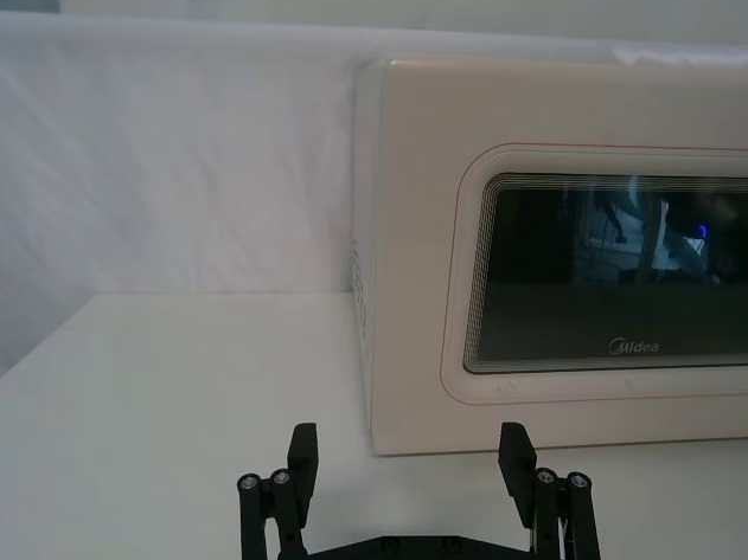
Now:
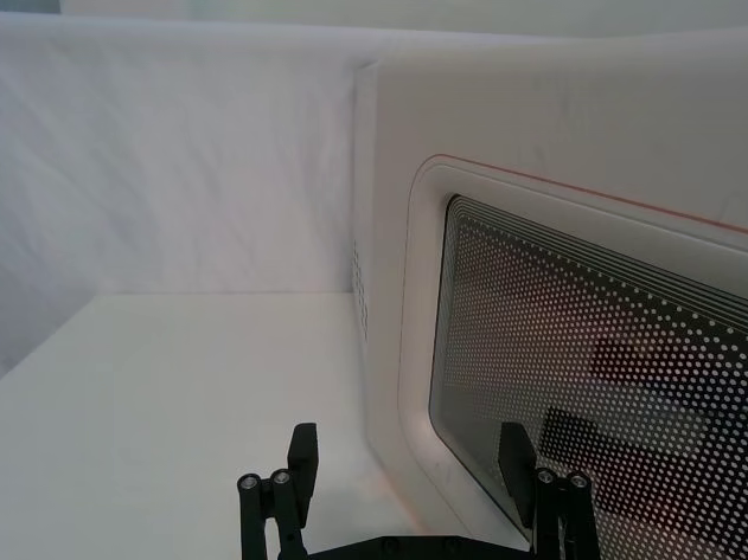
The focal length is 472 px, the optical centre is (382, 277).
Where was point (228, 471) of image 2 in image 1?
[229, 471]
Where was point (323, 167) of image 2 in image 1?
[322, 167]
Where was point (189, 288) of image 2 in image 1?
[187, 287]
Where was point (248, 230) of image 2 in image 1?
[247, 229]
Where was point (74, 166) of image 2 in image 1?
[72, 165]
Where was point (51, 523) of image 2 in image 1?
[52, 524]
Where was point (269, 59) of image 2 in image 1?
[269, 59]
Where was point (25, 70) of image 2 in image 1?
[23, 68]
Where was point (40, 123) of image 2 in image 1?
[39, 122]
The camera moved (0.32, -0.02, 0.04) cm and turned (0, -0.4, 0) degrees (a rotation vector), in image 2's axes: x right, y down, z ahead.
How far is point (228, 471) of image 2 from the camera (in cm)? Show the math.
Match in image 1: (229, 471)
Lens distortion: small
With the camera's turn undone = (229, 471) rotated by (0, 0.4, 0) degrees = (233, 471)
Shift in x = 233 - 228 = 5 px, too small to triangulate
Depth ~ 29.0 cm
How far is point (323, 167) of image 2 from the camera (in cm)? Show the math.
Match in image 1: (322, 167)
Lens distortion: small
With the camera's turn undone = (322, 167) rotated by (0, 0.4, 0) degrees = (325, 167)
Shift in x = 325 - 323 = 2 px, too small to triangulate
Depth ~ 51.9 cm
